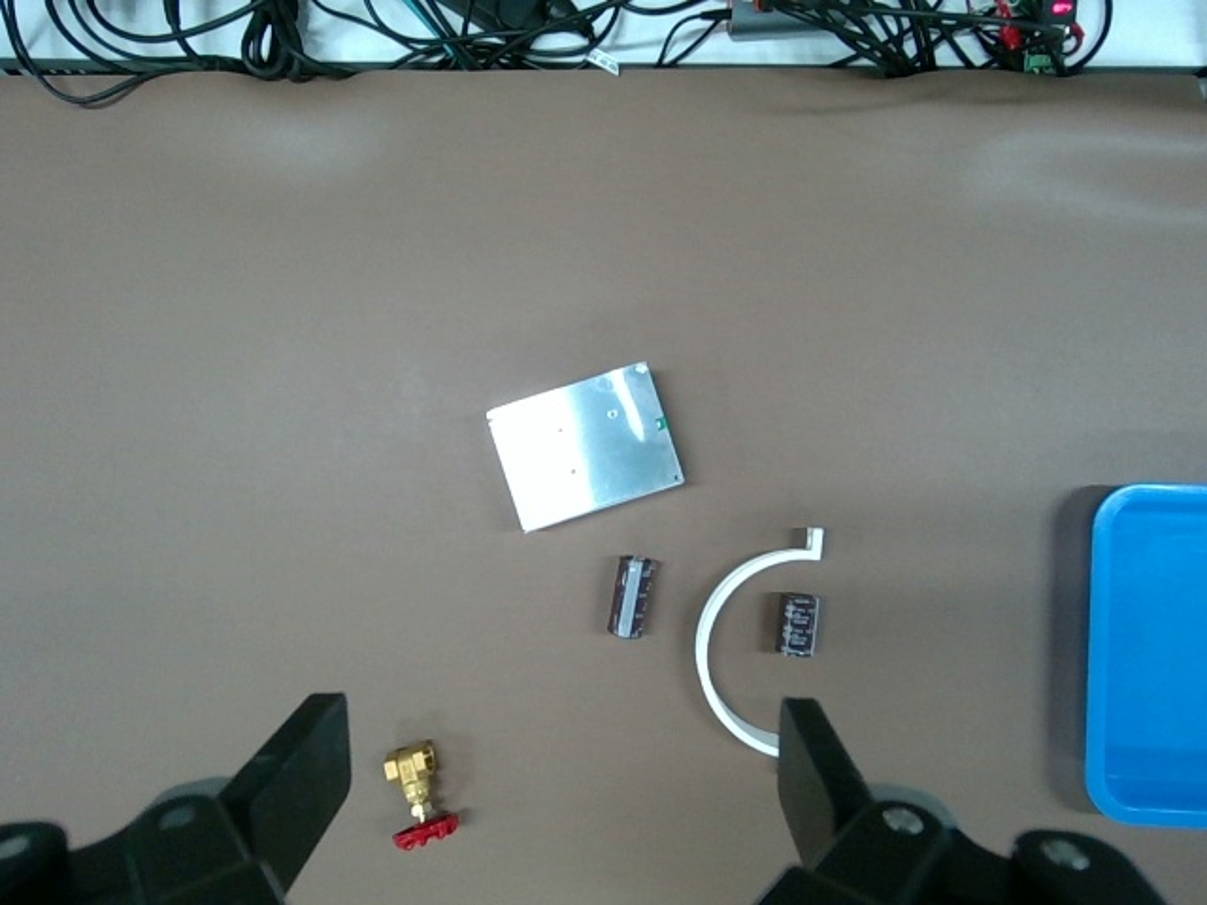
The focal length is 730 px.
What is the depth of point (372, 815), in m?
0.608
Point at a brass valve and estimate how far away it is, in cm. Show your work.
Position in the image: (417, 789)
Edges: (398, 751), (429, 838)
Span in pixels = √((429 − 398)² + (838 − 751)²) = 92 px
Actual span ≈ 7.2 cm
Depth = focal length × actual span / span in pixels = 730 × 7.2 / 92 = 57.1 cm
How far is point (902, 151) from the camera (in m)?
0.597
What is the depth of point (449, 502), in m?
0.607
